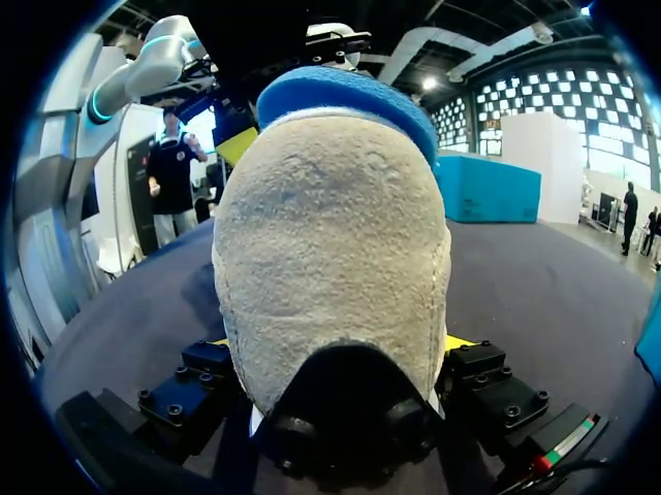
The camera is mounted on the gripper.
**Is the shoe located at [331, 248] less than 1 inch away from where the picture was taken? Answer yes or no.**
No.

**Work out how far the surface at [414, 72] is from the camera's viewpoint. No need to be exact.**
185 inches.

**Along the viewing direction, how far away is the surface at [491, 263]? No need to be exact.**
9 inches.

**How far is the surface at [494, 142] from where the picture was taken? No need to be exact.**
173 inches.

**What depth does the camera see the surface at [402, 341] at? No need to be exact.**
2 inches.

